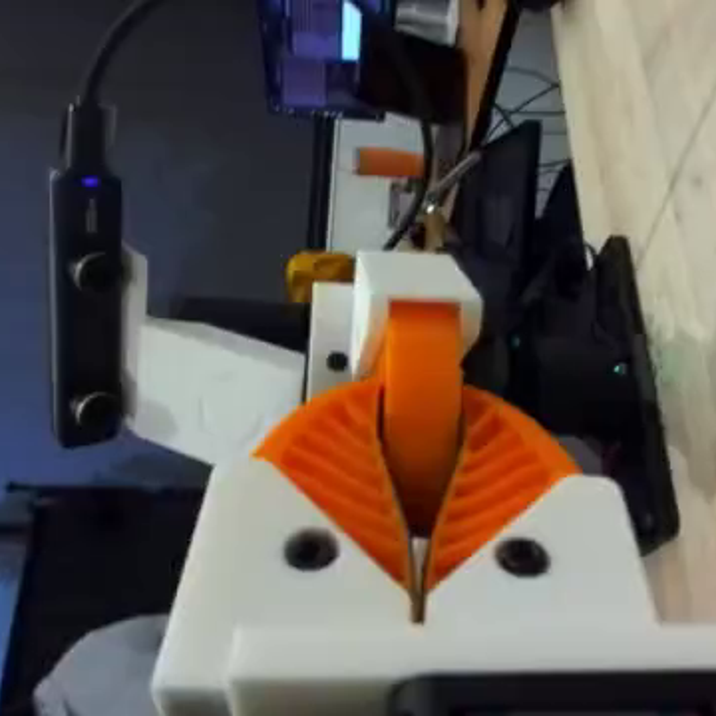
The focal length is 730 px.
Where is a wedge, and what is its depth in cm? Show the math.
Pixel: (422, 406)
Endpoints: (380, 419), (461, 417)
Apparent span = sqrt((461 - 380)^2 + (419 - 417)^2) = 81 px
True span: about 1.7 cm
Depth = focal length * true span / apparent span = 730 * 1.7 / 81 = 15.3 cm
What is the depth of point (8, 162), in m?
1.662
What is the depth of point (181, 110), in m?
1.762
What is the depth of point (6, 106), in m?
1.707
